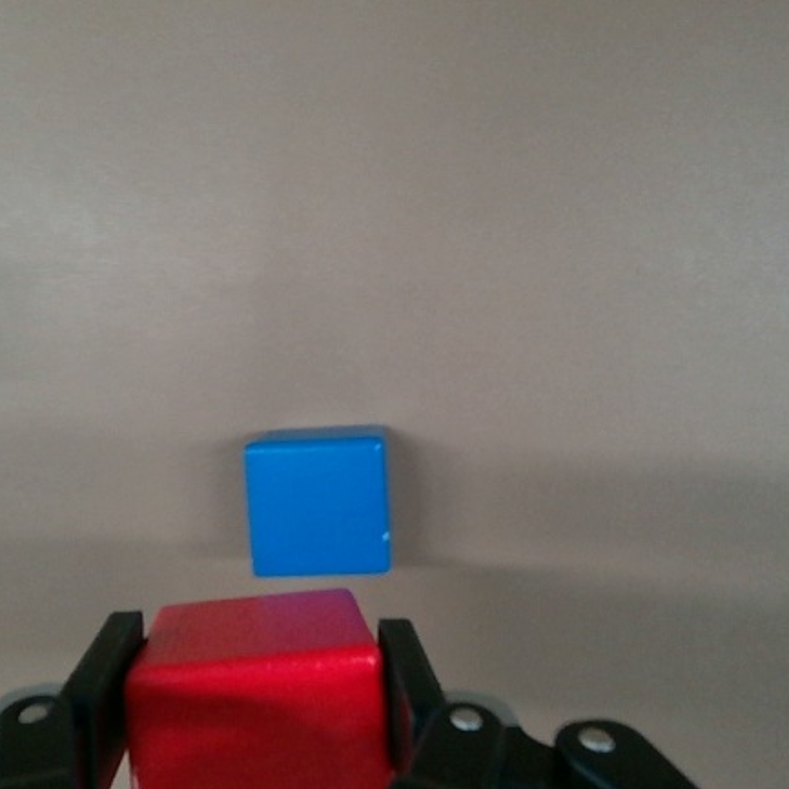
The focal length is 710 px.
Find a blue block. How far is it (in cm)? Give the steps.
Pixel: (316, 481)
Edges: (314, 430), (321, 573)
Span in pixels = sqrt((321 - 314)**2 + (573 - 430)**2) = 143 px
Real span ~ 5.2 cm
Depth = focal length * real span / span in pixels = 710 * 5.2 / 143 = 25.8 cm
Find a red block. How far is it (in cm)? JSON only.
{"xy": [256, 695], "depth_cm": 14.0}
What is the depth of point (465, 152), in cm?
28.5
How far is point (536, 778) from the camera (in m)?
0.11
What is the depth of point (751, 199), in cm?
27.3
